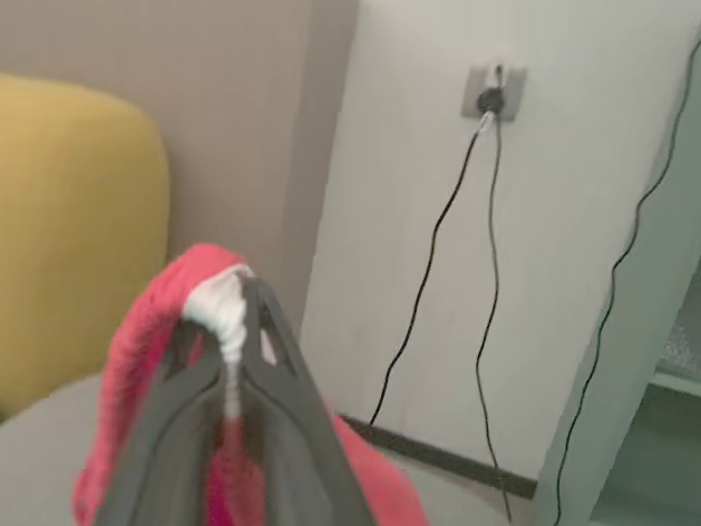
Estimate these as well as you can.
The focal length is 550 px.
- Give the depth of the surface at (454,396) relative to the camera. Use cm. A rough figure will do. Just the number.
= 119
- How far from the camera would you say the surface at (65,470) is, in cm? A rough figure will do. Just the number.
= 45
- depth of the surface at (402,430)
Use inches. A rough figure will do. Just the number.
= 49
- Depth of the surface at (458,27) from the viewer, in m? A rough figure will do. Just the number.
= 1.00
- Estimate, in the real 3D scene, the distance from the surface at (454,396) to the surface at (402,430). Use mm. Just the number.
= 141
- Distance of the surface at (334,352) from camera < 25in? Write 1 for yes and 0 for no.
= 0
